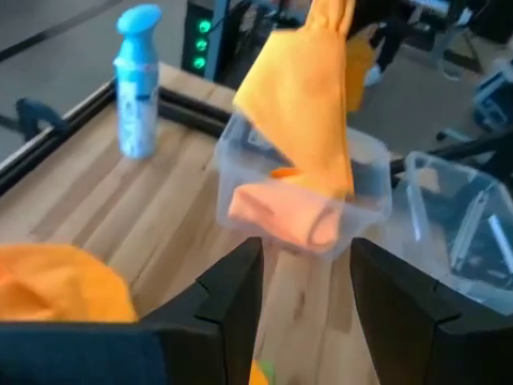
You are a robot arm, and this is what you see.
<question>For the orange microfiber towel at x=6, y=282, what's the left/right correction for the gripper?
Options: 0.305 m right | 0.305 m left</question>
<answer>0.305 m left</answer>
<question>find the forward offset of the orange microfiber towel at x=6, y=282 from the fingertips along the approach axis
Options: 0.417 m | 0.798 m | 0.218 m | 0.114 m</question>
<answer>0.218 m</answer>
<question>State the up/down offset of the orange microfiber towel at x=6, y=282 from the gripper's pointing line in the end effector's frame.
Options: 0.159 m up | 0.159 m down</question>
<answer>0.159 m down</answer>
